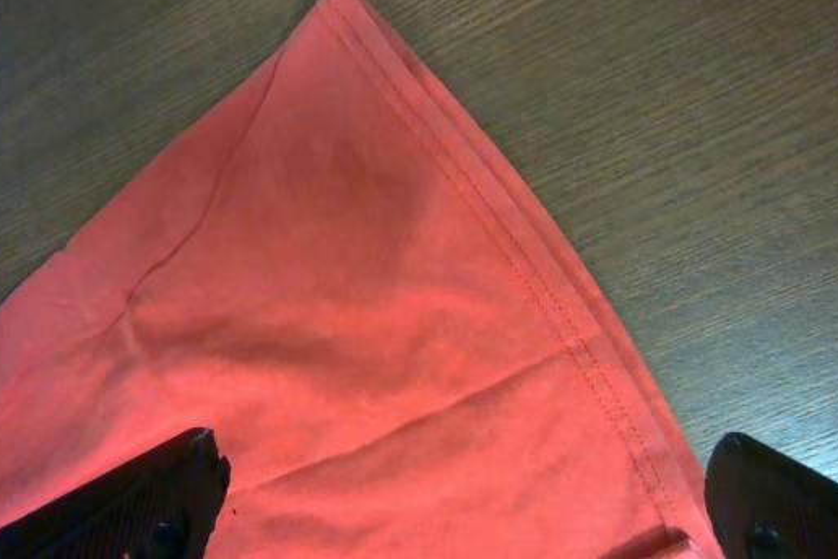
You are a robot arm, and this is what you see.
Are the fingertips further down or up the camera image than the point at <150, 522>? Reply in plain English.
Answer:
In the camera image, the fingertips appear further up.
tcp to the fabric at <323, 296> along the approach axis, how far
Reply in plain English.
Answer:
11.4 centimeters from the fingertips.
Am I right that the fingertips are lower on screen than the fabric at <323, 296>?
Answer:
Yes.
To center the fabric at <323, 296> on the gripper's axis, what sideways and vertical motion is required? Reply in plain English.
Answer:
Shift 5.7 centimeters to the left and 2.8 centimeters down.
